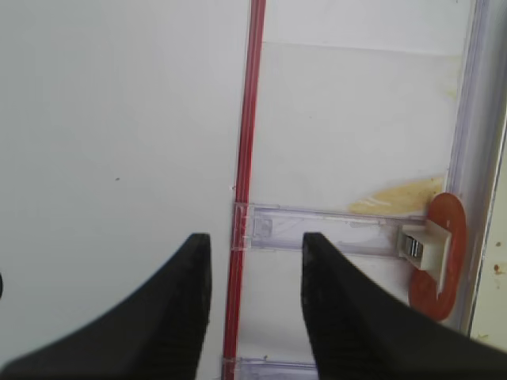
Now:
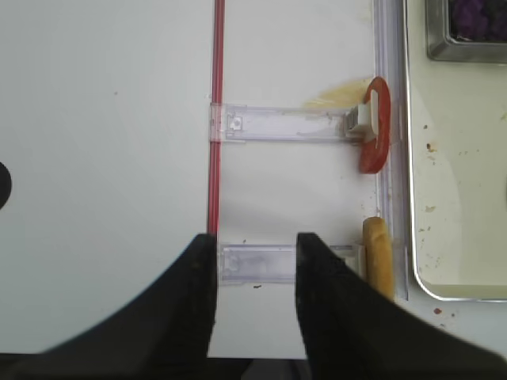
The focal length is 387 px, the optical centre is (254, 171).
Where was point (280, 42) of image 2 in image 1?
[328, 123]
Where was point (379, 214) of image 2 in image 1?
hidden
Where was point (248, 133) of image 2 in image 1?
[278, 239]
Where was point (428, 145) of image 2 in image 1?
[496, 266]
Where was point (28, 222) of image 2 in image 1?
[26, 326]
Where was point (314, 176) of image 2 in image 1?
hidden
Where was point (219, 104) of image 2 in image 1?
[244, 205]
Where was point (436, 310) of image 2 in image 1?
out of view
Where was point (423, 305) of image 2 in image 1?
out of view
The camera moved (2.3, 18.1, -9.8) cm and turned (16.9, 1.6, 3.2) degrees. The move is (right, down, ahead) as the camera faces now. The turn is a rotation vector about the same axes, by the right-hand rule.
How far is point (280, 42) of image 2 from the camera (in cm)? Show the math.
Match in image 1: (328, 123)
Lens distortion: small
With the camera's turn undone = (328, 123) rotated by (-16.9, -1.6, -3.2) degrees = (318, 234)
Disparity in y = 234 - 42 = 192 px
Pixels from centre = 234 - 171 = 63 px
Depth = (focal length * move down - pixels from centre * move ahead) / disparity = (387 * 18.1 - 63 * (-9.8)) / 192 = (7004.7 - (-617.4)) / 192 = 7622.1 / 192 = 39.7 cm
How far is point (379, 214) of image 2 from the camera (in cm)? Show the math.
Match in image 1: hidden, so can't triangulate
Depth by eye: about 37.7 cm
